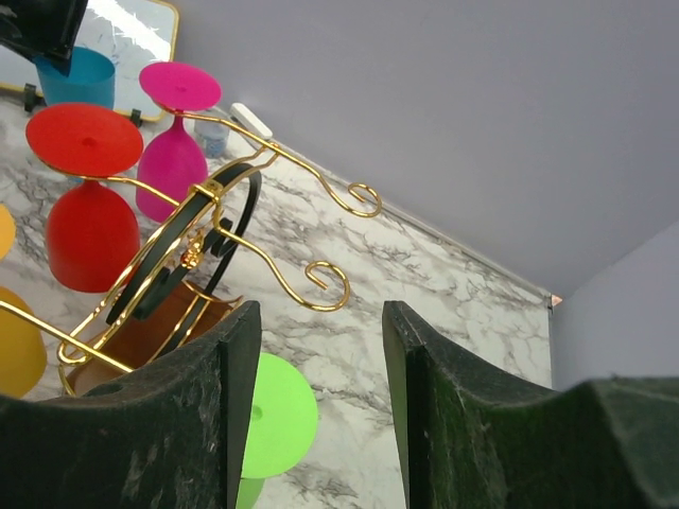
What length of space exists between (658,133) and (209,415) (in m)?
0.77

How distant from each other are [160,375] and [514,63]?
0.69 meters

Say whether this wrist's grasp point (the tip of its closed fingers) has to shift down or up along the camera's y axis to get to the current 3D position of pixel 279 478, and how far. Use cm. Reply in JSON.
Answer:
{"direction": "down", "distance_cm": 23.6}

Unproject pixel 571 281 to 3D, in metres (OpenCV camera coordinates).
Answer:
(0.475, 0.052, 0.857)

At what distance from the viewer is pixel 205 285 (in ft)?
1.92

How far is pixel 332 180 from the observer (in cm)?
83.3

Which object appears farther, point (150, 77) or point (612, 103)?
point (612, 103)

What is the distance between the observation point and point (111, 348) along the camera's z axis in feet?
1.56

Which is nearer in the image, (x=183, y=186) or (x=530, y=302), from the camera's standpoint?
(x=183, y=186)

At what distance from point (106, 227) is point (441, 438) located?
0.37 m

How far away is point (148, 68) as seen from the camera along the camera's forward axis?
0.40 meters

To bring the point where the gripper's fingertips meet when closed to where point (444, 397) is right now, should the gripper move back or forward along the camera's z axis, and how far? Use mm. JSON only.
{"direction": "back", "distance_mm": 78}

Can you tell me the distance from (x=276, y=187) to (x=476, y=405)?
72.6 cm

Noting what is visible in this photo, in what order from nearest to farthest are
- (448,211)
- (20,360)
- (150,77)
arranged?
1. (20,360)
2. (150,77)
3. (448,211)

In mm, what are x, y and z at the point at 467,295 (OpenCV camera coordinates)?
(235, 73, 779)

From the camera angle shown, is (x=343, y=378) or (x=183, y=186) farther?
(x=343, y=378)

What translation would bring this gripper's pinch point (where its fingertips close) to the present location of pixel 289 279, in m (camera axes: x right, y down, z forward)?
(-0.074, 0.017, 0.495)

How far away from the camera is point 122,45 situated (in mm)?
684

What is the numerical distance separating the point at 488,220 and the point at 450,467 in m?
0.80

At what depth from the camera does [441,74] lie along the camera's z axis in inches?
26.09

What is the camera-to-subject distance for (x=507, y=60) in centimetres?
62.1

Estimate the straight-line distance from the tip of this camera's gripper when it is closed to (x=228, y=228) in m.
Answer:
0.29

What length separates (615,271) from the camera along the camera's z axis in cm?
78.5

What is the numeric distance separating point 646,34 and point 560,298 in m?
0.52

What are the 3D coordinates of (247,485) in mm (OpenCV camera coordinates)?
(-69, 169, 306)

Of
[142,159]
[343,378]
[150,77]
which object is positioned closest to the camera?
[150,77]

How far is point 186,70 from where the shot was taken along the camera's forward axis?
0.42 m
